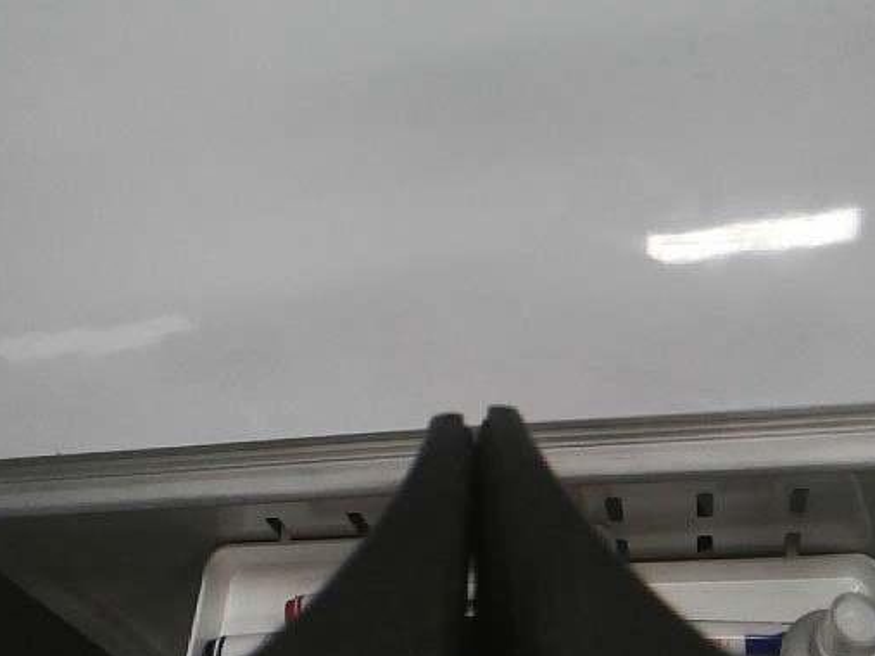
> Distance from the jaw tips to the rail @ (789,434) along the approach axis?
121 mm
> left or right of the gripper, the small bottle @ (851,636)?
right
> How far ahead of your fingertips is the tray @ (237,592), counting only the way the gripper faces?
243 mm
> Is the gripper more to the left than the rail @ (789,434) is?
yep
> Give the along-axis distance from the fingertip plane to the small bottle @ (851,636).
114 mm
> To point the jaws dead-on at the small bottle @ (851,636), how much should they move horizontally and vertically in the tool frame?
120 mm right / 145 mm down
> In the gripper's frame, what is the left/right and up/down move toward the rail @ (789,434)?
93 mm right / 73 mm down
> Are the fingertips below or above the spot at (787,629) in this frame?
above
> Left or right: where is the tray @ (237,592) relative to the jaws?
left
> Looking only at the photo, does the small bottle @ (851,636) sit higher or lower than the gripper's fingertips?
lower
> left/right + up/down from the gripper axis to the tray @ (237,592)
122 mm left / 244 mm down
